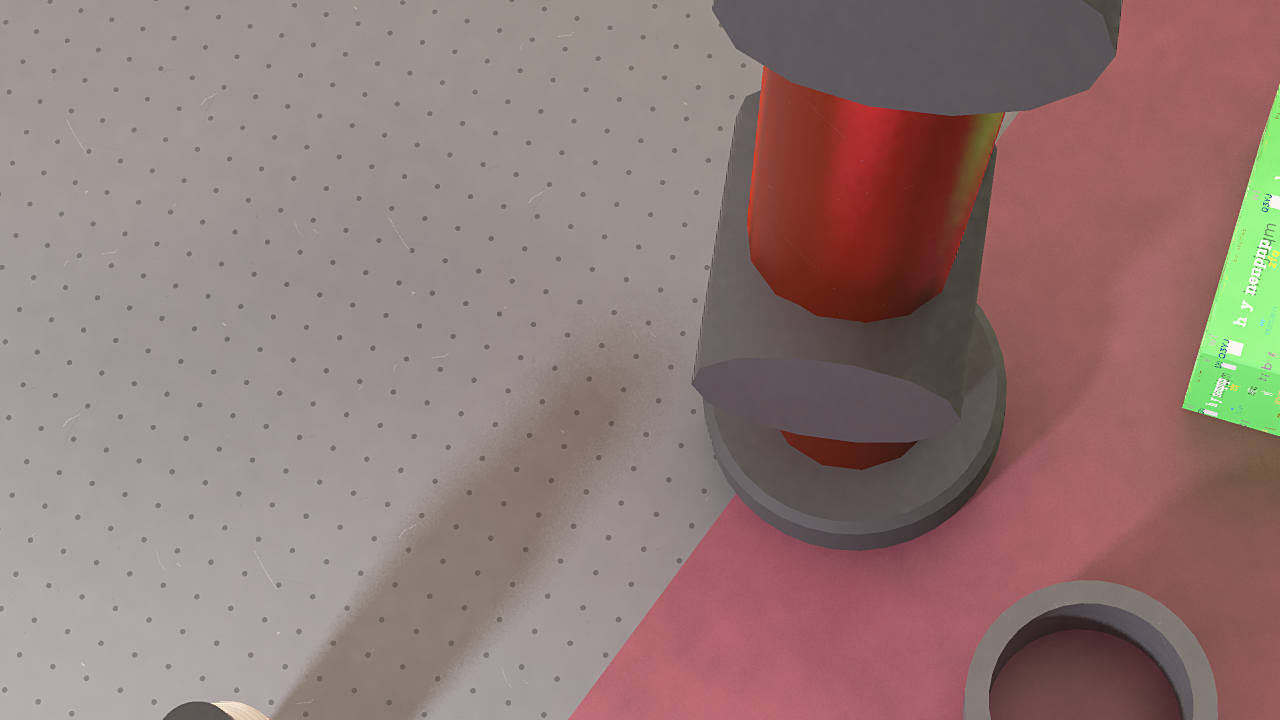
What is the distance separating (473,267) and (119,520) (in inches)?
7.18

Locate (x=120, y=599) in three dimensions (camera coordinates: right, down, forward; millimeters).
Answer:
(-215, 99, 1070)

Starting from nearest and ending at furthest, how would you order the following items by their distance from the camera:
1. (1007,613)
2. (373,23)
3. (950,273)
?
(950,273), (1007,613), (373,23)

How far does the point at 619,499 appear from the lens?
1.06m

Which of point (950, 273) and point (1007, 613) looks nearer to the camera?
point (950, 273)

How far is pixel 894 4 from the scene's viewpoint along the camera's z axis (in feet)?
1.90

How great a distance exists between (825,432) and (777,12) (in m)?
0.34

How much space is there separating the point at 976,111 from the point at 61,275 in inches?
23.27

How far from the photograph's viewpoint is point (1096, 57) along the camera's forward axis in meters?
0.59

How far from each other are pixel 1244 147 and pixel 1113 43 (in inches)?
20.49

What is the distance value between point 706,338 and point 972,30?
30.0 cm

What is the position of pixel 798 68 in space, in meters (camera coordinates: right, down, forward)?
(0.038, -0.070, 0.623)

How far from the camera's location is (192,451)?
1087 mm

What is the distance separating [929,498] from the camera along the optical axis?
101.3 centimetres

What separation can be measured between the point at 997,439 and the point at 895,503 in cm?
5.0

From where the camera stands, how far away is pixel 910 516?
1.01m

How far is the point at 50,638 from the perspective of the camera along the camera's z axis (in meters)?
1.07

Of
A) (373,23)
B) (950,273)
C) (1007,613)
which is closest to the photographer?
(950,273)

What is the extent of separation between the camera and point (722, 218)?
896mm

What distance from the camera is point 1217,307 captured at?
0.98m

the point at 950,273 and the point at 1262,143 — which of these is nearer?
the point at 950,273

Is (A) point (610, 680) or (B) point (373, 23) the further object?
(B) point (373, 23)

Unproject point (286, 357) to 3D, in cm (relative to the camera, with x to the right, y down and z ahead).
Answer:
(-15.0, -0.1, 109.6)
